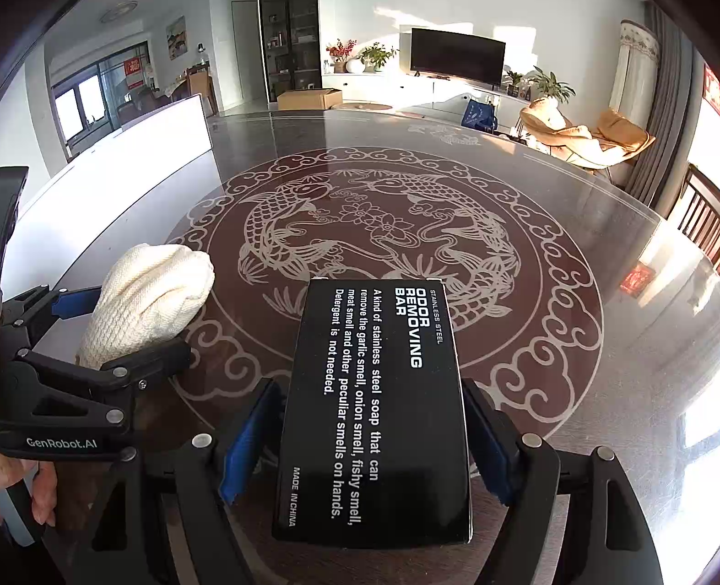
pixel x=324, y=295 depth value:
11.9 centimetres.
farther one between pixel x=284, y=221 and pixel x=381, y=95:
Pixel x=381, y=95.
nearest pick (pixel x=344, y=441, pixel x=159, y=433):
Pixel x=344, y=441.
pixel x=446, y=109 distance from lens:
211.9 centimetres.
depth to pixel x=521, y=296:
15.5 centimetres.
